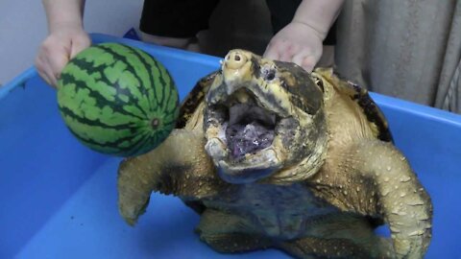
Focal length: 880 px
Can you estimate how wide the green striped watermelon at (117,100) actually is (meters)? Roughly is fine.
Somewhere near 0.2m.
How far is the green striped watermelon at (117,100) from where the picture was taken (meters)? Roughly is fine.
I'd estimate 1.4m.
